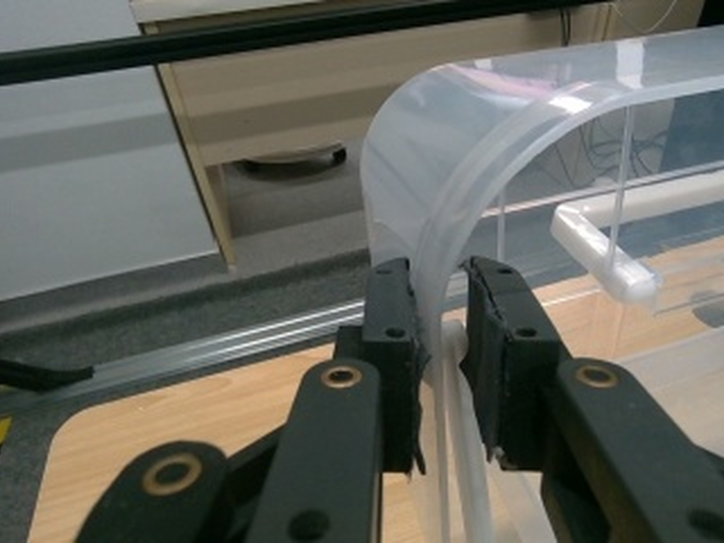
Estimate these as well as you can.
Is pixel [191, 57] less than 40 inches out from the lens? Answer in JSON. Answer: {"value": true}
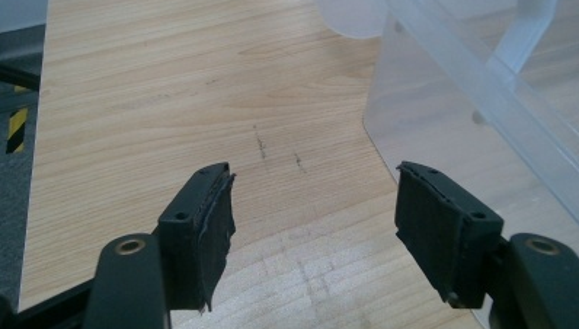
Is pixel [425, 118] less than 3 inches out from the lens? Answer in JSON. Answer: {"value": false}
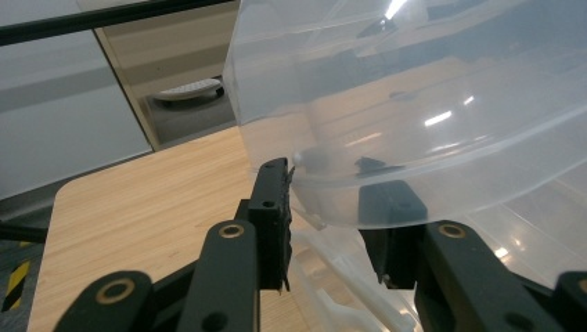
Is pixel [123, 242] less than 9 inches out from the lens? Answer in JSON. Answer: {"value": false}
